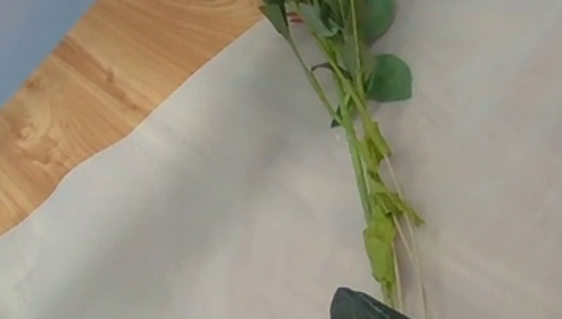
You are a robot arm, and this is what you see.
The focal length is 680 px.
the surface at (x=513, y=127) camera distance ... 16.4 inches.
the surface at (x=139, y=63) camera distance ... 23.7 inches.
the surface at (x=303, y=112) camera distance ... 19.2 inches.
the surface at (x=78, y=315) camera distance ... 18.6 inches.
the surface at (x=226, y=232) camera distance ... 18.1 inches.
the surface at (x=81, y=266) camera distance ... 19.5 inches.
viewer distance to the surface at (x=346, y=185) ... 17.3 inches.
